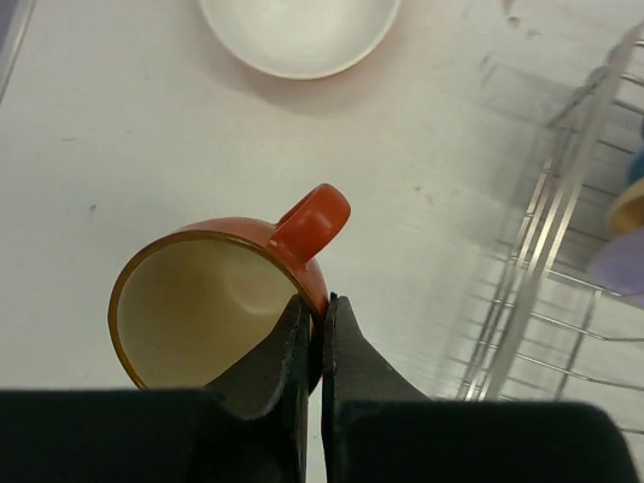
How far back is point x=57, y=127 relative to point x=176, y=269, as seen by the camera? Round it. Spell it out.
six inches
How far away from the viewer does point x=150, y=46 sit? Round it. Spell it out.
thirteen inches
Compute the norm of the vector from point x=176, y=269 to point x=150, y=46. Round it. Spell it out.
nine inches
what is distance of point x=643, y=51 to the camera
Round it. Spell it out.
twelve inches
Estimate the distance from the camera to point x=358, y=162. Round it. Spell it out.
thirteen inches
How far into the scene is point x=64, y=38, counting from the camera? Round it. Spell it out.
thirteen inches
